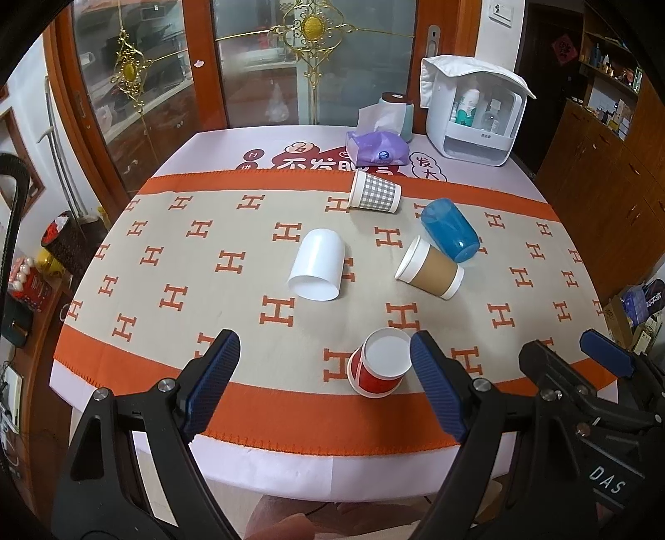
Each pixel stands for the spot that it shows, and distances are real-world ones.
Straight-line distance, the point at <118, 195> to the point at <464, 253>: 149.6 centimetres.
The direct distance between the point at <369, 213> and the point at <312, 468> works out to 43.1 centimetres.
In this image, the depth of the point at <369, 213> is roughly 48.0 centimetres.
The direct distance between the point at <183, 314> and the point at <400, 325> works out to 32.2 centimetres.
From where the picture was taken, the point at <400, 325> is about 34.0 centimetres away.
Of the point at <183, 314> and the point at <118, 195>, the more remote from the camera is the point at <118, 195>.
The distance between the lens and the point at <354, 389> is 28.6 centimetres.
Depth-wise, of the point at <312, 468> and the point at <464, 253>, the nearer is the point at <312, 468>.
